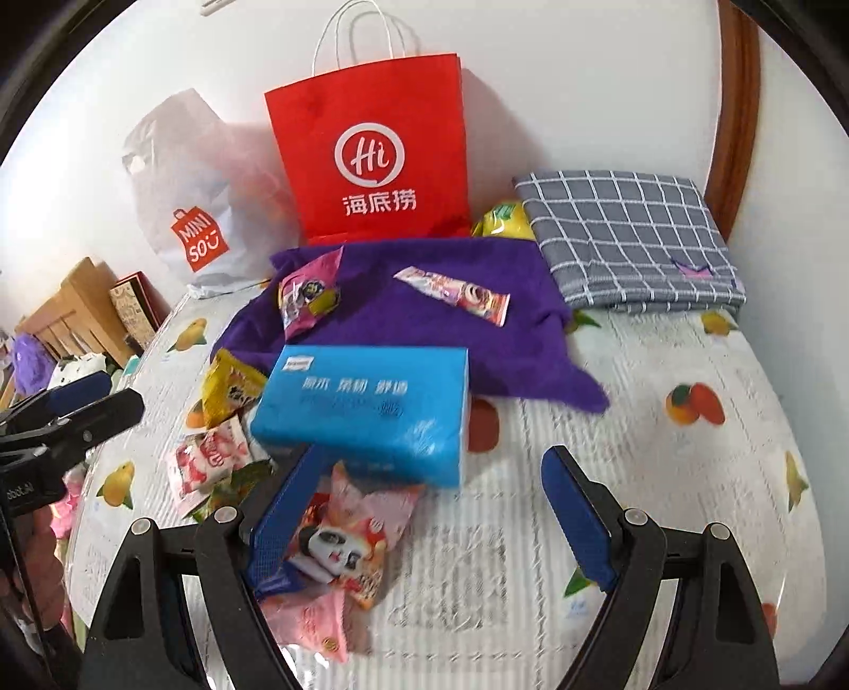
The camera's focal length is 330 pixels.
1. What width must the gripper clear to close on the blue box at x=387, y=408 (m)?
0.094
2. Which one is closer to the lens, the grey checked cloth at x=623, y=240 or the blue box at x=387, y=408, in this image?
blue box
